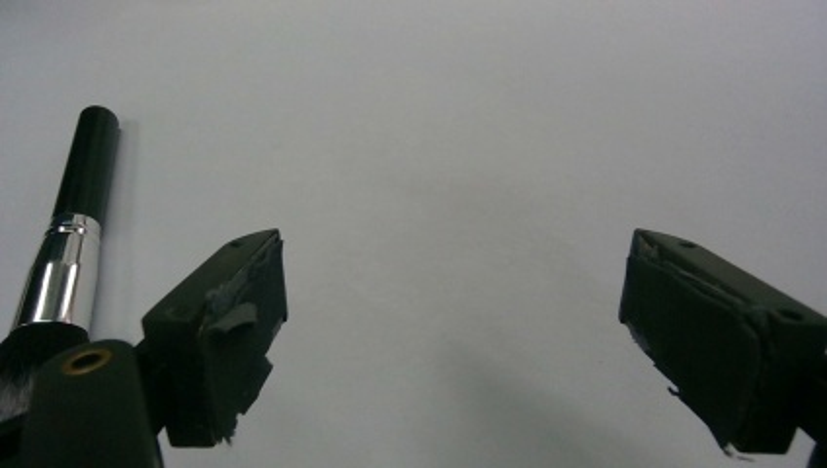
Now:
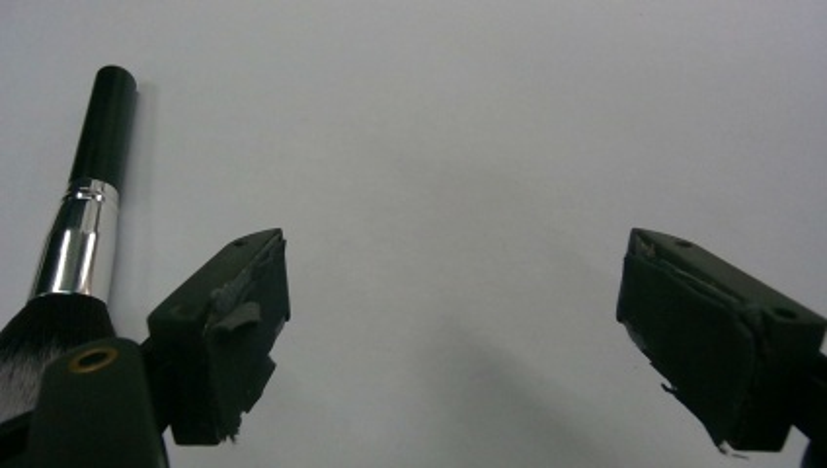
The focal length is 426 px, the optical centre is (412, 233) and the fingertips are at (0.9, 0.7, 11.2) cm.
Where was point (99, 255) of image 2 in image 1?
[80, 285]
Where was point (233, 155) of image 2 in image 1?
[213, 183]
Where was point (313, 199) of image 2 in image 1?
[296, 219]
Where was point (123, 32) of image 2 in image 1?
[107, 73]
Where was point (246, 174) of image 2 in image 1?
[227, 200]
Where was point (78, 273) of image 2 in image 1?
[60, 303]
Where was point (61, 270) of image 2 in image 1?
[42, 300]
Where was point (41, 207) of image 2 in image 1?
[26, 244]
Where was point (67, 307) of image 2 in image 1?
[47, 335]
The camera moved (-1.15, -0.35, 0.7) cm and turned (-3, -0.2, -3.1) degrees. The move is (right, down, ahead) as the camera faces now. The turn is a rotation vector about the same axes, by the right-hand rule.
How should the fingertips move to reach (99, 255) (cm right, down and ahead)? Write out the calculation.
Match in image 1: (80, 285)
Lens distortion: small
With the camera's turn undone = (80, 285) rotated by (3, 0.2, 3.1) degrees = (82, 245)
Parallax in x = 82 − 99 = -17 px
Pixels from centre = 82 − 412 = -330 px
Depth = (focal length × move right − pixels from centre × move ahead) ÷ parallax = (426 × (-1.15) − (-330) × 0.7) ÷ (-17) = (-489.9 − (-231)) ÷ (-17) = -258.9 ÷ (-17) = 15.2 cm
Right of the camera = (x − centre x) × depth ÷ focal length = (99 − 412) × 15.2 ÷ 426 = -11.2 cm
Down from the camera = (y − centre y) × depth ÷ focal length = (255 − 233) × 15.2 ÷ 426 = 0.8 cm
From the fingertips = (right, down, depth) − fingertips = (-11.2, 0.8, 15.2) − (0.9, 0.7, 11.2) = (-12.1, 0.1, 4.0) cm
Is that point where the fingertips would close? no
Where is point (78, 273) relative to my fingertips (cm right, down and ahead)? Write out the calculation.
Match in image 1: (60, 303)
Lens distortion: small, but the shift is too small to rely on once the turn is undone
Depth ≈ 14.1 cm
Right of the camera ≈ -11.2 cm
Down from the camera ≈ 1.4 cm
From the fingertips = (right, down, depth) − fingertips = (-11.2, 1.4, 14.1) − (0.9, 0.7, 11.2) = (-12.1, 0.7, 2.9) cm
Is that point where the fingertips would close? no
